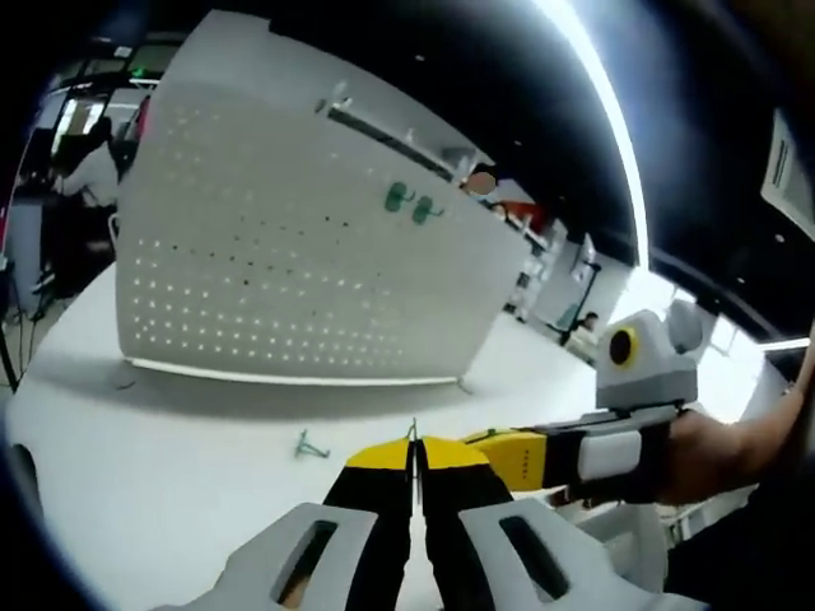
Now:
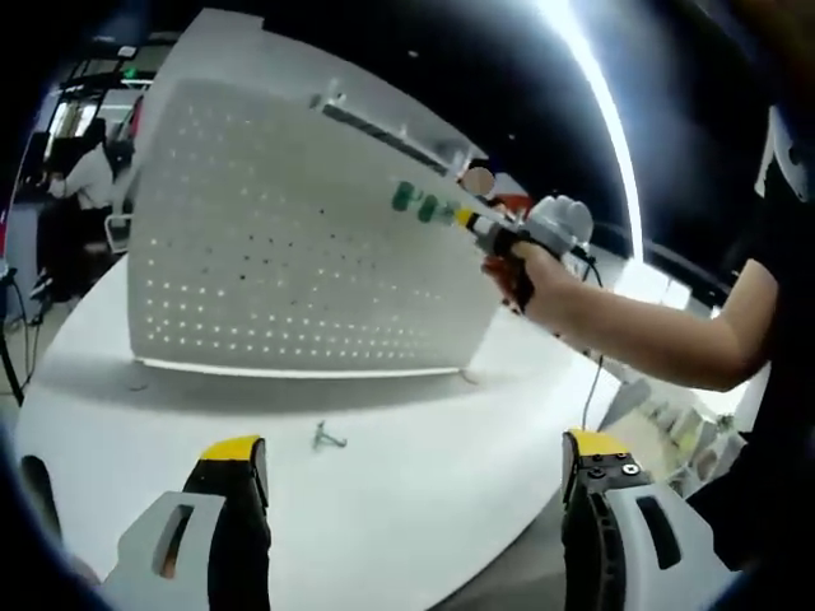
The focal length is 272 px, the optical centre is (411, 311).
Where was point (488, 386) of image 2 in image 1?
[485, 397]
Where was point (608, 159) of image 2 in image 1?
[614, 166]
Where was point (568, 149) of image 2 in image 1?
[574, 156]
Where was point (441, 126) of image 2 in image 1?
[447, 132]
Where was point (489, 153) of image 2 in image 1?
[495, 159]
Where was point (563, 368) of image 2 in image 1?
[566, 379]
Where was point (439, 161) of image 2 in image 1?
[446, 167]
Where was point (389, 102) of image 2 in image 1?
[395, 107]
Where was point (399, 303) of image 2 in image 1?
[391, 309]
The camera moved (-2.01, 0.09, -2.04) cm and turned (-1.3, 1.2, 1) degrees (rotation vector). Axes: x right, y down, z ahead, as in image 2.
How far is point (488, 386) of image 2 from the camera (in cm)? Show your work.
In image 1: (485, 397)
Lens distortion: small
With the camera's turn undone = (485, 397) rotated by (1.3, -1.2, -1) degrees = (480, 389)
Disparity in x = 480 - 488 = -8 px, too small to triangulate
Depth: about 65.0 cm
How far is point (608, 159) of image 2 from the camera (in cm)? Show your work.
In image 1: (614, 166)
Lens distortion: too large to triangulate
Depth: about 230.5 cm
